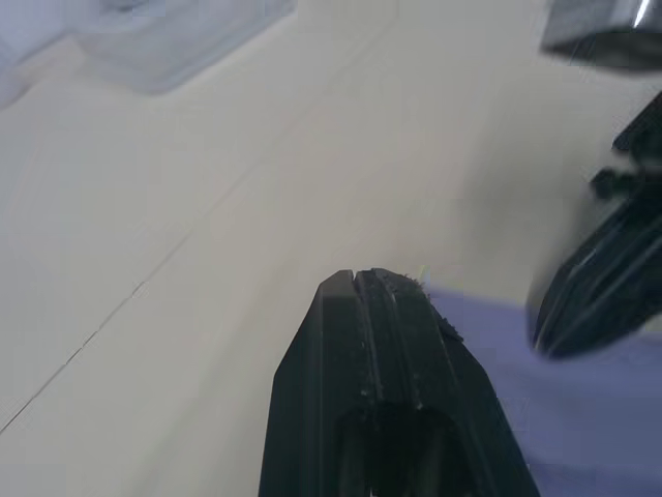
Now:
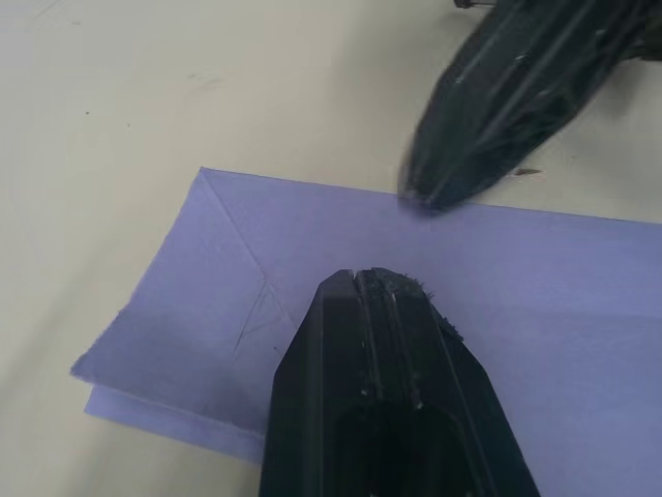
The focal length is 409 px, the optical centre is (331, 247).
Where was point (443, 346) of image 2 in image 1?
on the gripper
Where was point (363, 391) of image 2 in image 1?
on the gripper
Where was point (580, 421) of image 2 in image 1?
out of view
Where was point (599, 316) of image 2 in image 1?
out of view
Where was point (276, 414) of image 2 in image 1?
on the gripper
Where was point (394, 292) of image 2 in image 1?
on the gripper
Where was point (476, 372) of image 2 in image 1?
on the gripper
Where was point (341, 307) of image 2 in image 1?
on the gripper
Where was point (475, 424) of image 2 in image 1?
on the gripper
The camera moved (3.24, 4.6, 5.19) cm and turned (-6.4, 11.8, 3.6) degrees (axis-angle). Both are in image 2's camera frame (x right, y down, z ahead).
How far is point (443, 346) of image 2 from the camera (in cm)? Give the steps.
Match in image 1: it moves with the camera, so can't triangulate
Depth by eye ≈ 6.6 cm
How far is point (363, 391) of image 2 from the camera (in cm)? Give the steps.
Match in image 1: it moves with the camera, so can't triangulate
Depth by eye ≈ 5.7 cm
